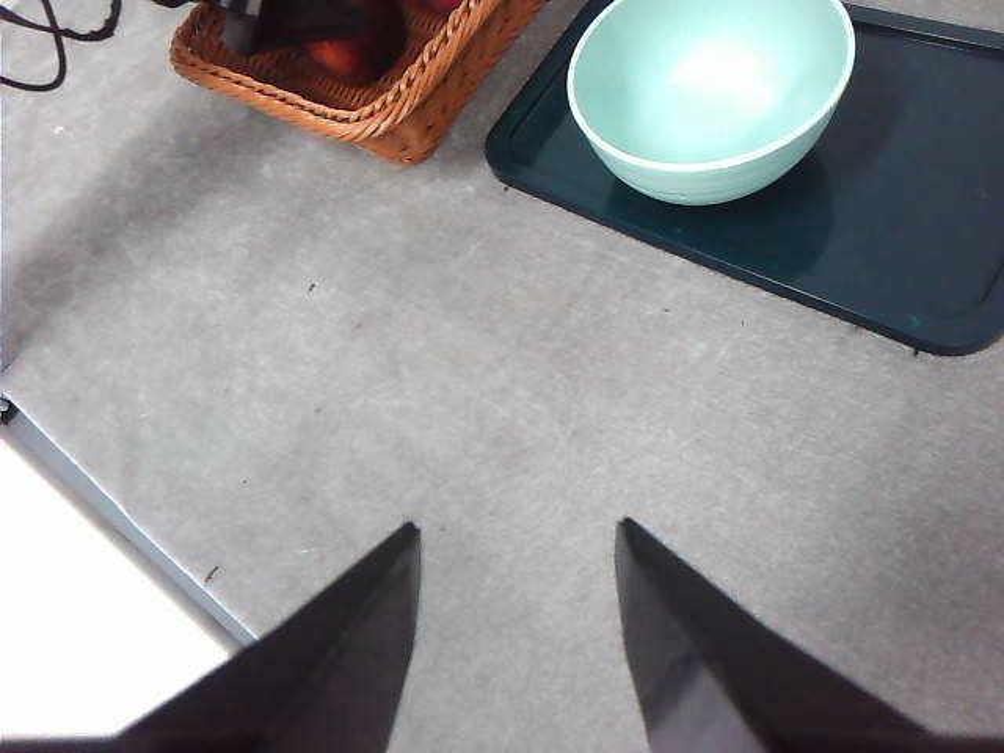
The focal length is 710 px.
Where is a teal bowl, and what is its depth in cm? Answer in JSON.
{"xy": [702, 98], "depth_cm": 36.5}
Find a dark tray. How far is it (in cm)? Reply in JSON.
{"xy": [880, 234], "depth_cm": 31.2}
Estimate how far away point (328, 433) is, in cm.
35.5
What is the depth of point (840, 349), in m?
0.30
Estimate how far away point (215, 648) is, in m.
0.33
